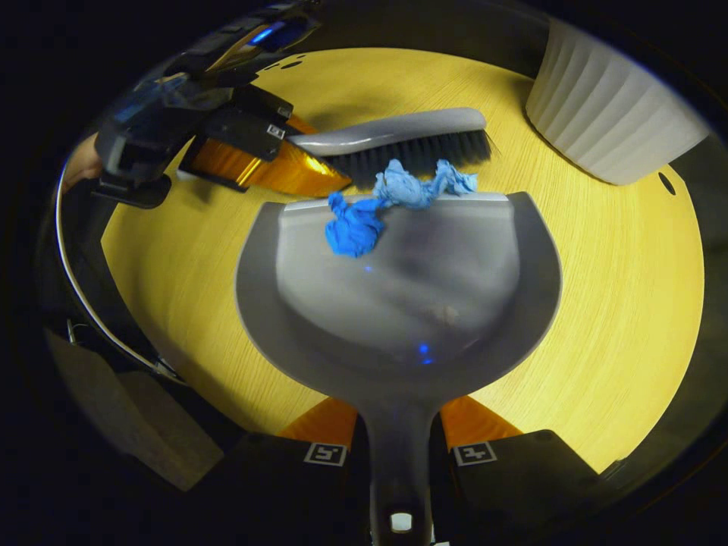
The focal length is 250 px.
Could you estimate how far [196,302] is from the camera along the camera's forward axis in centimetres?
20.8

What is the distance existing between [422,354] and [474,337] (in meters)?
0.036

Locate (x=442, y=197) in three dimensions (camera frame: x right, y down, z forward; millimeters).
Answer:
(56, -63, 163)

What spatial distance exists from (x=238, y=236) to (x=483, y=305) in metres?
0.218

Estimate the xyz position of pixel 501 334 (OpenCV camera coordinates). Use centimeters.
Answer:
(8.4, 4.3, 12.8)

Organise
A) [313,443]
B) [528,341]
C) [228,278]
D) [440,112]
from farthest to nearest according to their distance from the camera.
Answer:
[228,278] → [440,112] → [528,341] → [313,443]

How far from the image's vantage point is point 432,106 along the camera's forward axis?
19.8 cm

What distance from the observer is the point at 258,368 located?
18.0 cm

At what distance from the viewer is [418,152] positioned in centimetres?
16.4

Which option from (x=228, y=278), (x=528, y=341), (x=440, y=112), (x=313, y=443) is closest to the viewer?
(x=313, y=443)

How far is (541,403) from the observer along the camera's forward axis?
0.414ft

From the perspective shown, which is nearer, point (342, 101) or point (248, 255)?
point (248, 255)

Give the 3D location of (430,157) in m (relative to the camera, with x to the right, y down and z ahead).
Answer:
(0.050, -0.105, 0.167)

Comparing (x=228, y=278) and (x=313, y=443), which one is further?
(x=228, y=278)

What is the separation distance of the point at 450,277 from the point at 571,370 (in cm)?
13.9

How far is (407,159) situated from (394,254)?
8.6cm

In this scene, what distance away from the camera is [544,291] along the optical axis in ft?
0.370

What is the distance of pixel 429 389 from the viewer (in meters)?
0.111

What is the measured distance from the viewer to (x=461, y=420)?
83 millimetres

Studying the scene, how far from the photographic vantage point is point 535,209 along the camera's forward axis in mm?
127

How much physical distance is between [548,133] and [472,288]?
20.7cm

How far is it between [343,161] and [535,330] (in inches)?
7.11

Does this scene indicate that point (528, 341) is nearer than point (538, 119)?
Yes
